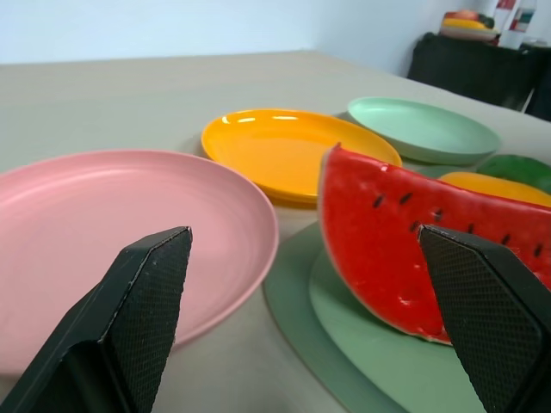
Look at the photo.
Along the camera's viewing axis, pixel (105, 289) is 6.6 cm out.
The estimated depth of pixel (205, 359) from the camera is 15.0 cm.
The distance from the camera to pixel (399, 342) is 16.3 cm.
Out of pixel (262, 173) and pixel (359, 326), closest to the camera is pixel (359, 326).
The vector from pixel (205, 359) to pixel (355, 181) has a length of 10.7 cm.
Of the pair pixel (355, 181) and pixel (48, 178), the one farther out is pixel (48, 178).
